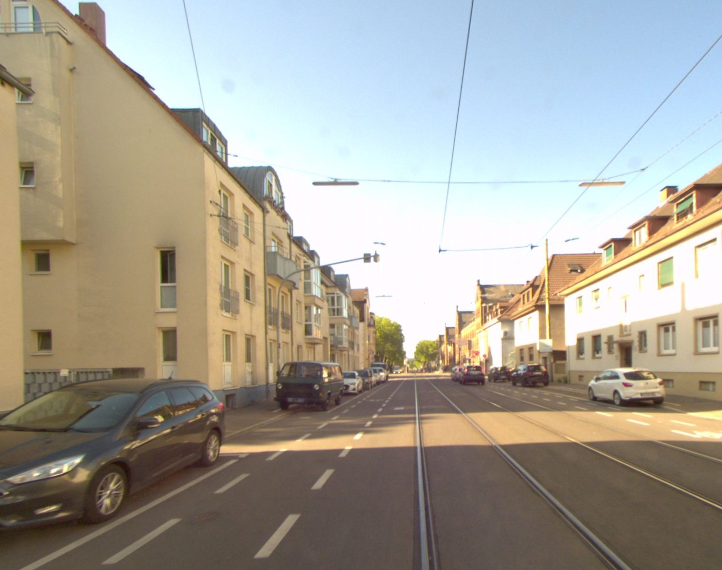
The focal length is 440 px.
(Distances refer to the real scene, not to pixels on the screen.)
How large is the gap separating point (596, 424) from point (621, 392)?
15.4 ft

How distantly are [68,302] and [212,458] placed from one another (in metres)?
11.5

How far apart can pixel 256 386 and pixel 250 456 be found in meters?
11.2

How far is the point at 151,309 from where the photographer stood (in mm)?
15728

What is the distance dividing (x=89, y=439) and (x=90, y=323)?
40.0 ft

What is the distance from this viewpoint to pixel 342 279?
157ft

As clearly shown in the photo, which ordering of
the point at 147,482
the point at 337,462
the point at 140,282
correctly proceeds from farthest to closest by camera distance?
the point at 140,282 → the point at 337,462 → the point at 147,482

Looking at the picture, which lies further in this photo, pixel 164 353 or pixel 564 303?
pixel 564 303

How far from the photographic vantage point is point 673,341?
700 inches

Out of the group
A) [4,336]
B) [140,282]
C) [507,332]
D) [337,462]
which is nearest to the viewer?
[337,462]

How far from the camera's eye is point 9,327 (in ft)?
29.7

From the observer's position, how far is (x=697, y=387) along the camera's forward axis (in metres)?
15.6

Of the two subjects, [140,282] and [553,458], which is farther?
[140,282]

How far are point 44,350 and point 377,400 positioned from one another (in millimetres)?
12932

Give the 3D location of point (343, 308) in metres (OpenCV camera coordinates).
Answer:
(-1.44, 2.31, 41.31)

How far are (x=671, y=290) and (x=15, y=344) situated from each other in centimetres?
2238

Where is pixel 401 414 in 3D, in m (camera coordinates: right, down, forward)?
(1.43, 4.48, 14.54)

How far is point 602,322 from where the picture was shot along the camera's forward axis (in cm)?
2476

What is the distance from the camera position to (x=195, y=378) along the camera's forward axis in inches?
594

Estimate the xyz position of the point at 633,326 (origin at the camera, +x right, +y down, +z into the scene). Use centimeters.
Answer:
(1406, 203, 2098)

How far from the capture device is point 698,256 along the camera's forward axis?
1646 cm

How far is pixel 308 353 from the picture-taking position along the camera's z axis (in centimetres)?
2944

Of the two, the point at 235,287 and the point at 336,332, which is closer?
the point at 235,287
